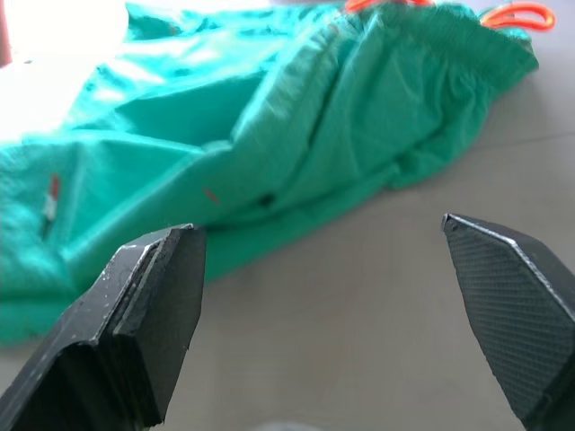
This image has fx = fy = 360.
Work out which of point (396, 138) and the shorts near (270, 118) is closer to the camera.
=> shorts near (270, 118)
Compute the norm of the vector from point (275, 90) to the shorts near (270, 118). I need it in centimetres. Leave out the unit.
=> 1.6
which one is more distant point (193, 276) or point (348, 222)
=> point (348, 222)
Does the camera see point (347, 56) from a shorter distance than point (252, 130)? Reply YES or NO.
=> NO
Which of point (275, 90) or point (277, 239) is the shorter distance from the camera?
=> point (275, 90)
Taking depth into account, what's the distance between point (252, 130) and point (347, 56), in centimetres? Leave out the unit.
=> 8.1
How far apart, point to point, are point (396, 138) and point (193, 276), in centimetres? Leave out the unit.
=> 16.5
